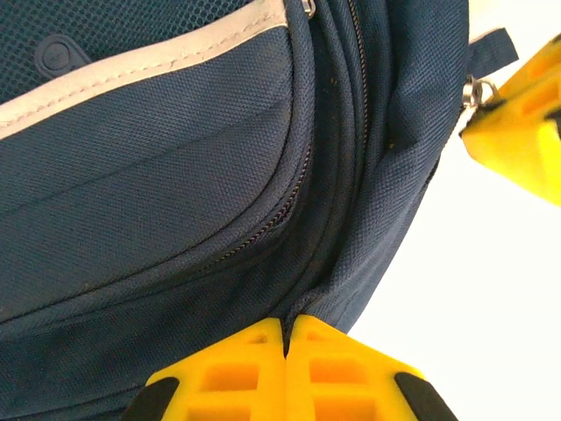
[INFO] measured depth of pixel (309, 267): 3.8 inches.
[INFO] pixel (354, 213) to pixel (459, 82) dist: 1.8 inches.
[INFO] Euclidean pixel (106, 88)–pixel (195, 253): 1.9 inches.
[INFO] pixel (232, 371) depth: 2.8 inches.
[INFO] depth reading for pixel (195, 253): 3.6 inches.
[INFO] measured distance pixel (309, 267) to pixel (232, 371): 1.4 inches.
